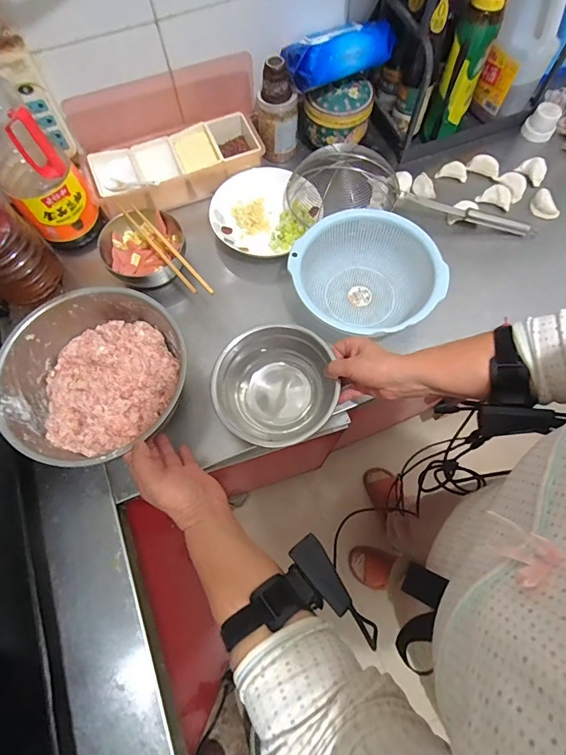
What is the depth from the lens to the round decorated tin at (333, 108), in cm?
73.6
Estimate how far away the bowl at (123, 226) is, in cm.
66.8
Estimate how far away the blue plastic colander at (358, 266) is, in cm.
63.3
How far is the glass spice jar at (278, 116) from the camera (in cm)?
71.7
